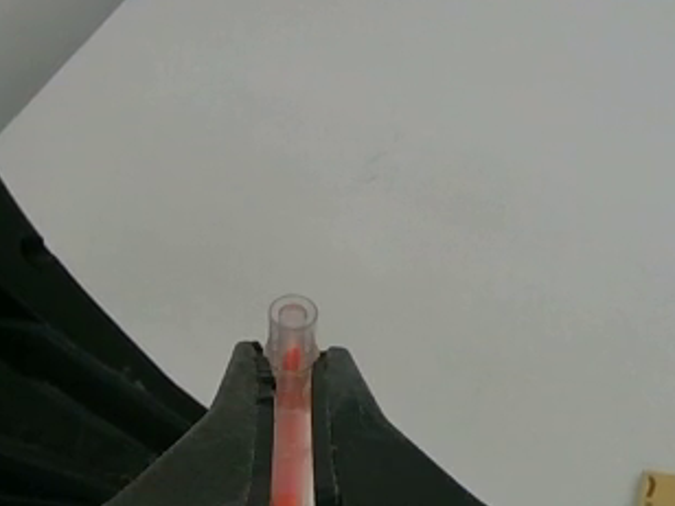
**How much farther off is the point at (266,51) than the point at (224,294)? Give it in cm.**
12.4 cm

**How much farther off is the point at (667,69) than the point at (220,467)? Give it in cm.**
39.3 cm

**What's the depth to the point at (483,64)? Give it in cm.**
54.2 cm

**i need the depth for the point at (608,25)
Give it in cm.**
52.2 cm

**how far away is the point at (627,130) from the camera in this shot
Give it in cm.**
47.1 cm

